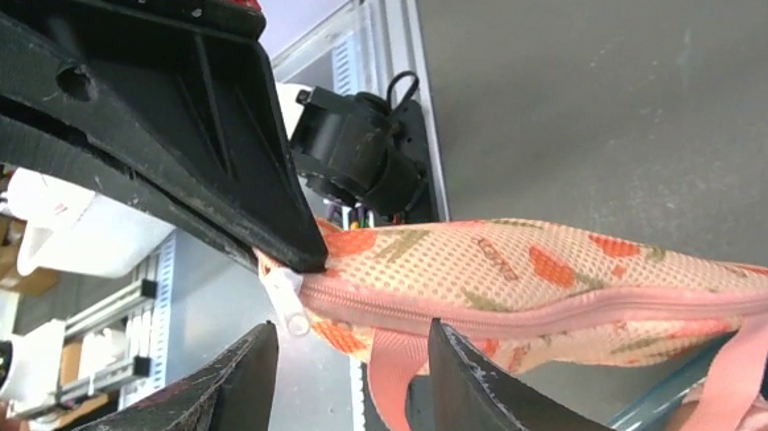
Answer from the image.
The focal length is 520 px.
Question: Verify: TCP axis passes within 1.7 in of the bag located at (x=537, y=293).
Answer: no

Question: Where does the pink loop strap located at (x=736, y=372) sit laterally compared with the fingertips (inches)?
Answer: 6.7 right

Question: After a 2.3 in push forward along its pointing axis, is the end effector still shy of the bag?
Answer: no

